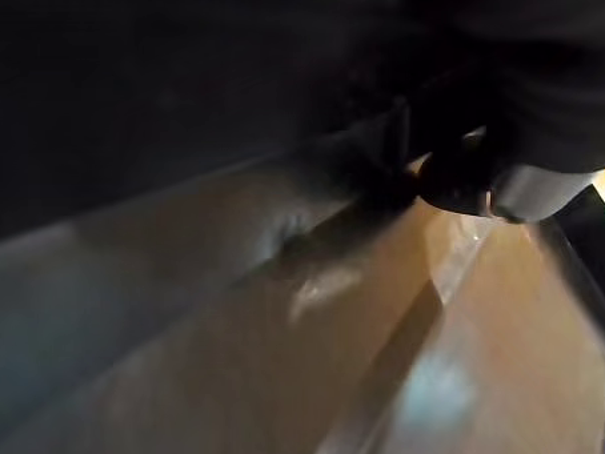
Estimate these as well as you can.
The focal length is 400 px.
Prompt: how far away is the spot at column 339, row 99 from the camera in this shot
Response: About 95 mm

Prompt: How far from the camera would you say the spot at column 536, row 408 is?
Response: About 134 mm

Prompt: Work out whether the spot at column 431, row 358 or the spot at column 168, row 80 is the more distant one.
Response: The spot at column 431, row 358

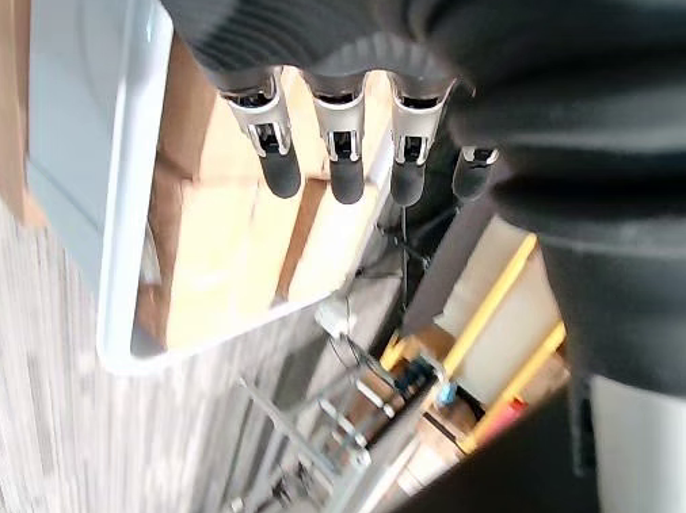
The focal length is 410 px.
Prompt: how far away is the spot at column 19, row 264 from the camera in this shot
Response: About 828 mm

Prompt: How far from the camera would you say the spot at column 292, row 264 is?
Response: About 624 mm

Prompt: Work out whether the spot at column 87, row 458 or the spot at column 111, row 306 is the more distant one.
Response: The spot at column 87, row 458

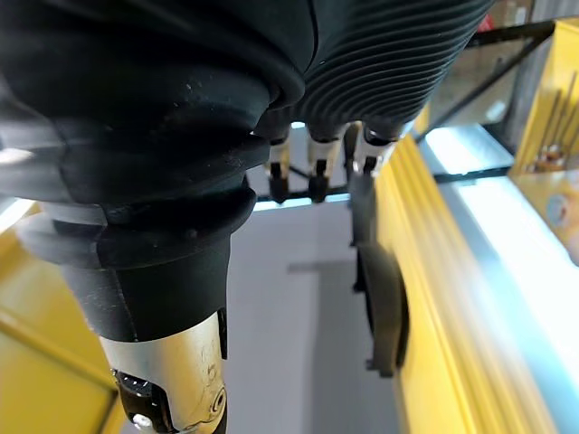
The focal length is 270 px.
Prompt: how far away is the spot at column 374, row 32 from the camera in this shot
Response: About 64 mm

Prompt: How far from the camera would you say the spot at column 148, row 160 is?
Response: About 50 mm

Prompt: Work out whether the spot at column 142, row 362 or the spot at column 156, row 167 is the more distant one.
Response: The spot at column 142, row 362

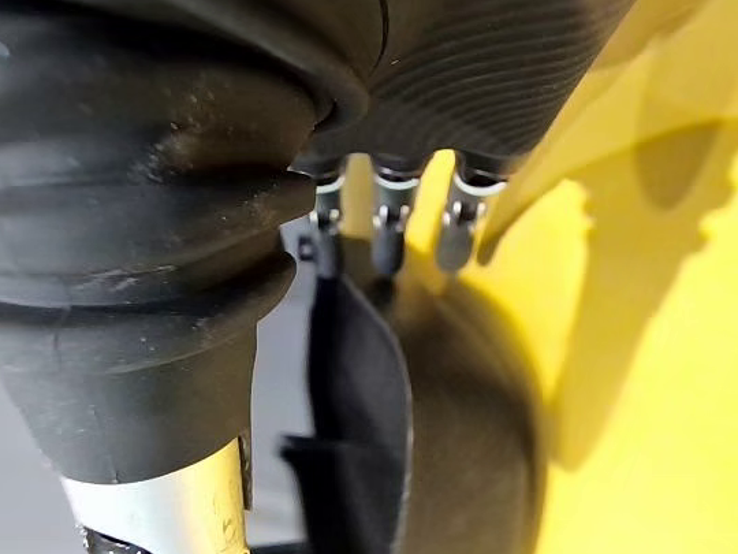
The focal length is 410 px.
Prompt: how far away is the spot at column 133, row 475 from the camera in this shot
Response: About 63 mm

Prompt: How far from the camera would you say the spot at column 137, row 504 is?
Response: About 65 mm

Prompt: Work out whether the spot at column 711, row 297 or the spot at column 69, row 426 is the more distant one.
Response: The spot at column 711, row 297

